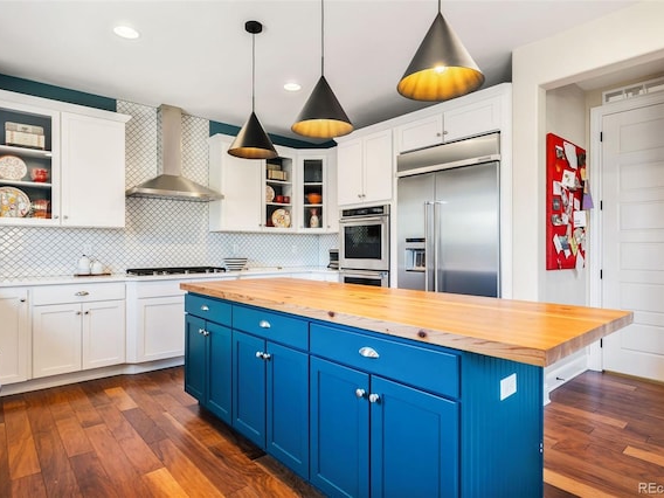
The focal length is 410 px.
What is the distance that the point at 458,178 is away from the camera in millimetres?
3403

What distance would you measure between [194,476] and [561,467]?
6.25ft

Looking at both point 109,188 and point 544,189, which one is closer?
point 544,189

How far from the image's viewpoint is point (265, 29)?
283 centimetres

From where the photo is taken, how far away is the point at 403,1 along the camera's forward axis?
8.19ft

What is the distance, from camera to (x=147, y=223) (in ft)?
14.3

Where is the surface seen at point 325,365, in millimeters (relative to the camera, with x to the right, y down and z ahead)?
(-26, 495, 1759)

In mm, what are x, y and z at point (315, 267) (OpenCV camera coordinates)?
(-235, 254, 5795)

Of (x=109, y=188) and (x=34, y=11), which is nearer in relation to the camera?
(x=34, y=11)

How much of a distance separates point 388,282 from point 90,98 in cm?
339

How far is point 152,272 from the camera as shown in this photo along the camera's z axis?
408 cm

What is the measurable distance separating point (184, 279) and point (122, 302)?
558 millimetres

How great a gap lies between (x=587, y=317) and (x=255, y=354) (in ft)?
5.16

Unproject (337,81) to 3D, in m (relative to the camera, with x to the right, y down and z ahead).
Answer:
(0.05, -1.51, 3.72)

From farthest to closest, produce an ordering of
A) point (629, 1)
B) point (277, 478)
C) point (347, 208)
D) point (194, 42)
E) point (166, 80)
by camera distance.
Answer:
1. point (347, 208)
2. point (166, 80)
3. point (194, 42)
4. point (629, 1)
5. point (277, 478)

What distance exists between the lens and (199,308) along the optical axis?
2.83 meters

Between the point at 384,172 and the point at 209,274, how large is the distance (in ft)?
6.65

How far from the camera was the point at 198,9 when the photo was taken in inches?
103

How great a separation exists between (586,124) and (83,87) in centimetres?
466

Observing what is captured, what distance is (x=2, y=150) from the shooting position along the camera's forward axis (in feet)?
11.4

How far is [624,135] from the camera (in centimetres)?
358

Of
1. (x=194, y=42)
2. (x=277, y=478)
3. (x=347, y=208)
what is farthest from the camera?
(x=347, y=208)

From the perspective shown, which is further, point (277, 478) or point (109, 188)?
point (109, 188)
